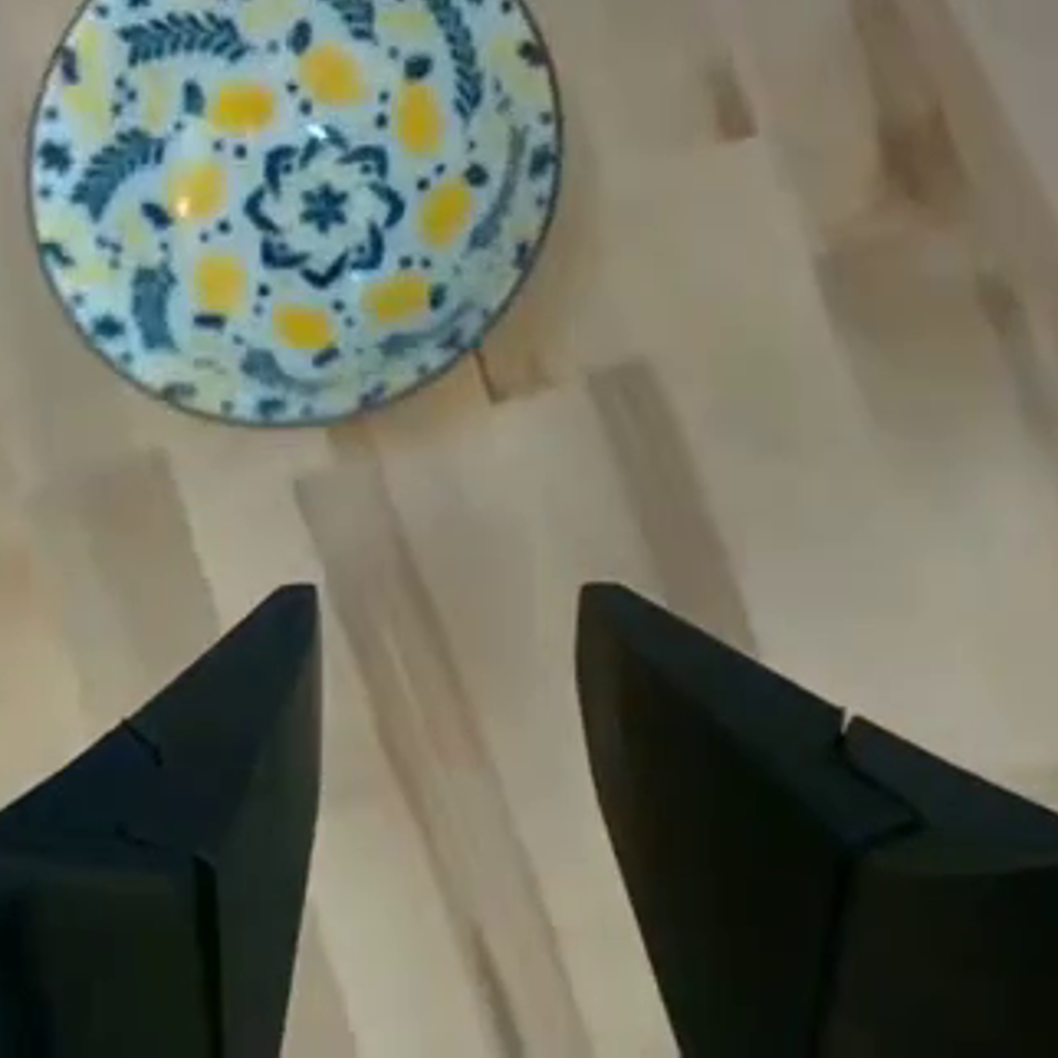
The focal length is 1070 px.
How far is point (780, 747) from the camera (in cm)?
7.0
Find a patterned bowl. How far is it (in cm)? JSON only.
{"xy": [297, 156], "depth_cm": 28.0}
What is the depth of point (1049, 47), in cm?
26.3
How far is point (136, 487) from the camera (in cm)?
29.4
